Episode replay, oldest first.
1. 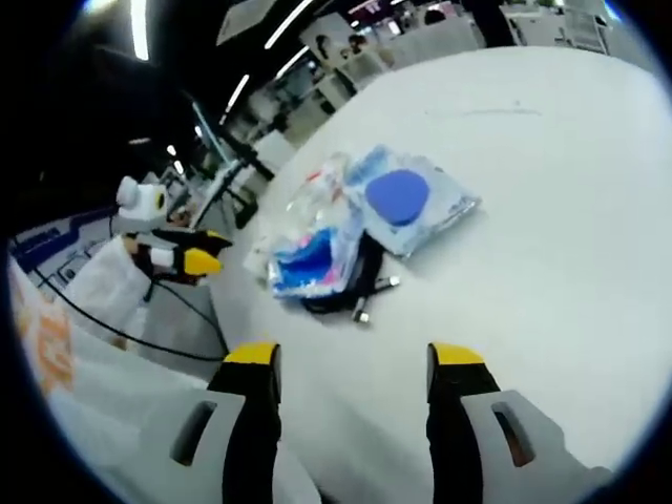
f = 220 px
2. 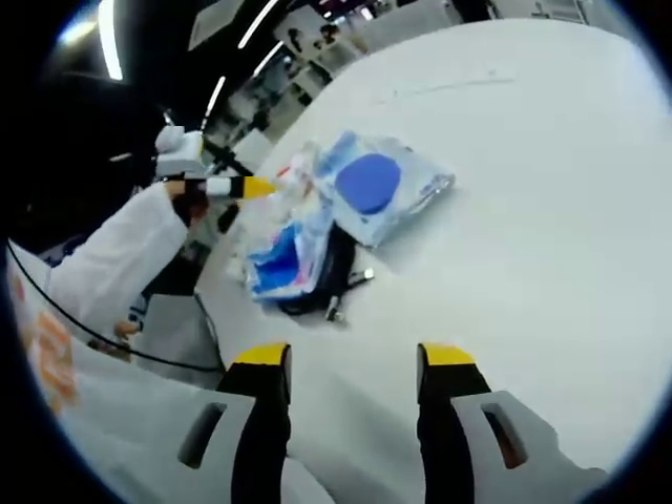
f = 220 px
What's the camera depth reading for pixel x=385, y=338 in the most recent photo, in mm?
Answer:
165
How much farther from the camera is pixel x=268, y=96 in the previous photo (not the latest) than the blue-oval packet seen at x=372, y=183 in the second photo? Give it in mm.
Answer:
3228
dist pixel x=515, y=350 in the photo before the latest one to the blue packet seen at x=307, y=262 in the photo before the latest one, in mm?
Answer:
230
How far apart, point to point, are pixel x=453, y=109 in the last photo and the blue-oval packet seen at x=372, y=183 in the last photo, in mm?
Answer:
166
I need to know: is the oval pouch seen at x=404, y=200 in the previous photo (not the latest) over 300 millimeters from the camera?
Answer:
No
